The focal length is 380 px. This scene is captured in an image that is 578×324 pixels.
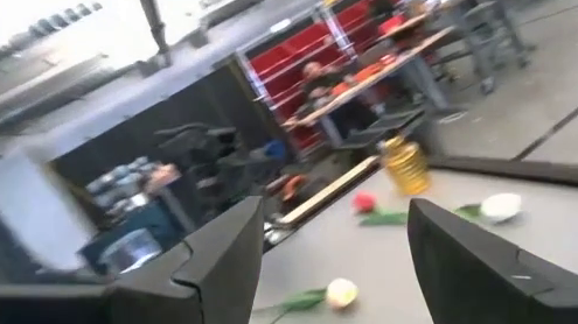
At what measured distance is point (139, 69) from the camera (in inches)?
163.45

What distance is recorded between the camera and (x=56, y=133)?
4031 millimetres

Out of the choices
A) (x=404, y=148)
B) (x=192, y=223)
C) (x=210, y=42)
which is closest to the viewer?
(x=404, y=148)

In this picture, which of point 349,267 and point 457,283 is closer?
point 457,283

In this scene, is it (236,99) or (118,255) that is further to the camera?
(236,99)

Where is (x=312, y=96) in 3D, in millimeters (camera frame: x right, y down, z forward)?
(240, -675, 3821)

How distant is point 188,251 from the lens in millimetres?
71

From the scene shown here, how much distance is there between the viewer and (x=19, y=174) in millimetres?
4003

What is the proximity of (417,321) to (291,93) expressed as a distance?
4.082 metres

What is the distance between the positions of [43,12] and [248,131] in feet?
7.385

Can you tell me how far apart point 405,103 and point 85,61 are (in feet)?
11.553

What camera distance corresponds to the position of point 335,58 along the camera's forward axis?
4.478 m

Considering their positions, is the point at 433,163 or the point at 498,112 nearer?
the point at 433,163

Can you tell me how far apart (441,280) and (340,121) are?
3.603 meters

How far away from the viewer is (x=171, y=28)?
4.021 m

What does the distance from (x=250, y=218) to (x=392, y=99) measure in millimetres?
4369

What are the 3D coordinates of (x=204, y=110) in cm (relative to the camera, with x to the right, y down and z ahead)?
(-94.2, -58.6, 424.7)

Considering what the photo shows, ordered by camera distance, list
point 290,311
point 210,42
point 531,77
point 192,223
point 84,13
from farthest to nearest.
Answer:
point 210,42, point 84,13, point 531,77, point 192,223, point 290,311

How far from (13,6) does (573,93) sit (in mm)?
4646

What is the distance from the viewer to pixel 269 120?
4.359 m

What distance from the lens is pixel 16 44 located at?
357.8 cm

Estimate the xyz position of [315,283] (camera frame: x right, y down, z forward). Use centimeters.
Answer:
(4.3, 19.3, 60.5)

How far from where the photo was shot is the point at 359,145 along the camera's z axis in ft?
8.279
